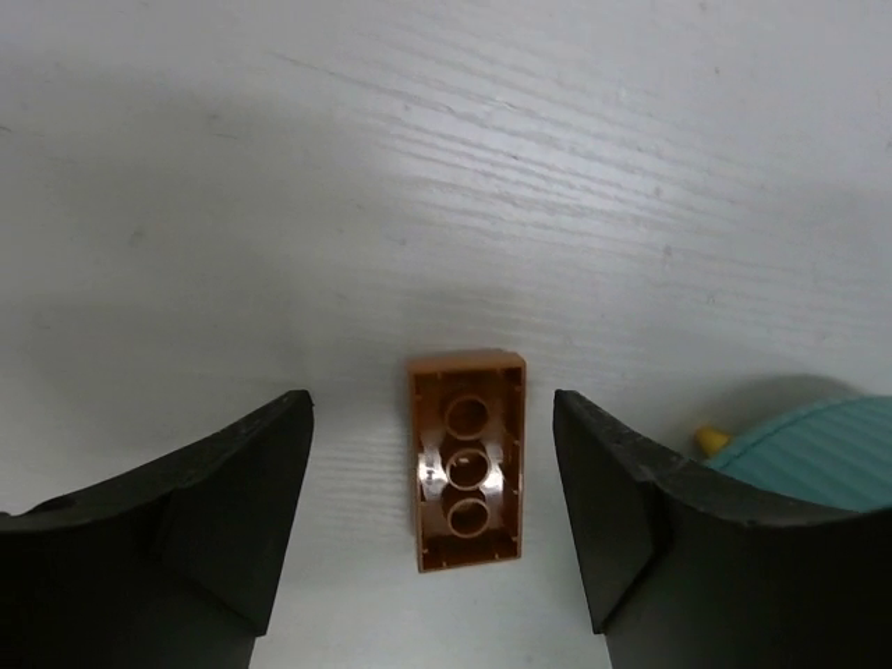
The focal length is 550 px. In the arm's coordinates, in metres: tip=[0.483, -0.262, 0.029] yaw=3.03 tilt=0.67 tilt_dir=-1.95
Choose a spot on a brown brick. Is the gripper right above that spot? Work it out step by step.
Brown brick: pixel (467, 460)
Going straight down, the gripper lands at: (427, 399)
Gap right in the image ≈ 0.011 m
Gap up in the image ≈ -0.020 m
Image right, in the arm's axes = (cos(yaw), sin(yaw)) = (cos(3.03), sin(3.03)) = (-0.994, 0.111)
Image up, in the arm's axes = (-sin(yaw), cos(yaw)) = (-0.111, -0.994)
Move = gap right × image right + gap up × image up = 0.011 × (-0.994, 0.111) + (-0.020) × (-0.111, -0.994) = (-0.009, 0.021) m
New position = tip + move = (0.483, -0.262) + (-0.009, 0.021) = (0.474, -0.241) m
Length of the move = √((-0.009)² + 0.021²) = 0.023 m
Lined up (within 0.02 m)? 0.023 ≥ 0.02, so no
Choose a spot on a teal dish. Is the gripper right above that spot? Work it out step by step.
Teal dish: pixel (823, 446)
Going straight down, the gripper lands at: (427, 399)
Gap right in the image ≈ 0.098 m
Gap up in the image ≈ -0.009 m
Image right, in the arm's axes = (cos(yaw), sin(yaw)) = (cos(3.03), sin(3.03)) = (-0.994, 0.111)
Image up, in the arm's axes = (-sin(yaw), cos(yaw)) = (-0.111, -0.994)
Move = gap right × image right + gap up × image up = 0.098 × (-0.994, 0.111) + (-0.009) × (-0.111, -0.994) = (-0.096, 0.020) m
New position = tip + move = (0.483, -0.262) + (-0.096, 0.020) = (0.387, -0.242) m
Length of the move = √((-0.096)² + 0.020²) = 0.098 m
Lined up (within 0.02 m)? 0.098 ≥ 0.02, so no
